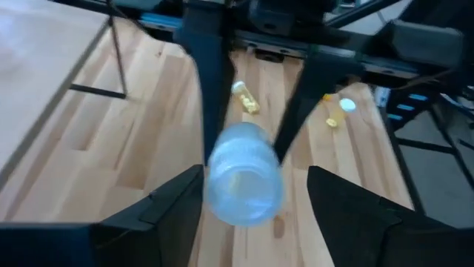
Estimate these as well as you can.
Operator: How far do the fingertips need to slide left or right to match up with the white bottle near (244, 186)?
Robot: 0.7 cm to the left
